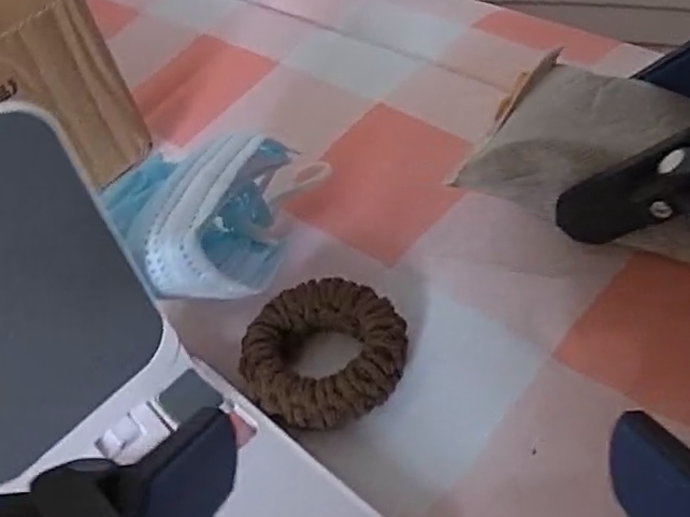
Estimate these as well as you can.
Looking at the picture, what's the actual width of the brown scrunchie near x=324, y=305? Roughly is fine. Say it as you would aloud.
Forty-five millimetres

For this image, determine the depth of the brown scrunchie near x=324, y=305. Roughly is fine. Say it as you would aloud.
Two hundred twenty-four millimetres

